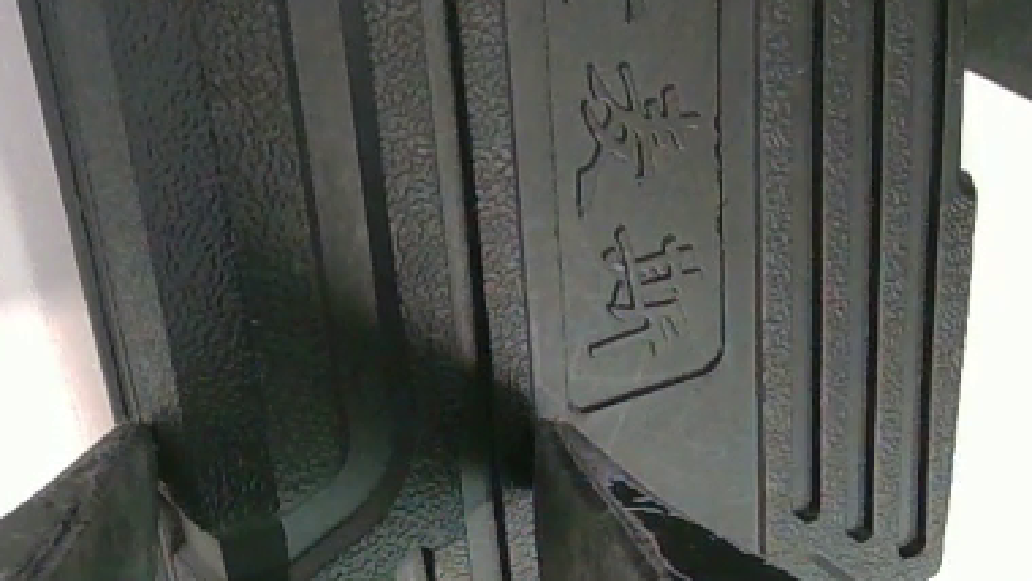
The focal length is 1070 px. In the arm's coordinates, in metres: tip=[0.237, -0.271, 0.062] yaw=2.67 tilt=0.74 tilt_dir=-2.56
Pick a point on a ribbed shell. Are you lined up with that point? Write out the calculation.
Ribbed shell: pixel (625, 77)
Spot straight below the gripper: (347, 454)
Gap right in the image ≈ 0.036 m
Gap up in the image ≈ 0.051 m
Image right, in the arm's axes = (cos(yaw), sin(yaw)) = (cos(2.67), sin(2.67)) = (-0.891, 0.454)
Image up, in the arm's axes = (-sin(yaw), cos(yaw)) = (-0.454, -0.891)
Move = gap right * image right + gap up * image up = 0.036 * (-0.891, 0.454) + 0.051 * (-0.454, -0.891) = (-0.055, -0.029) m
Target = tip + move = (0.237, -0.271) + (-0.055, -0.029) = (0.182, -0.300) m
Length of the move = sqrt((-0.055)^2 + (-0.029)^2) = 0.062 m
Lined up (within 0.02 m)? 0.062 >= 0.02, so no
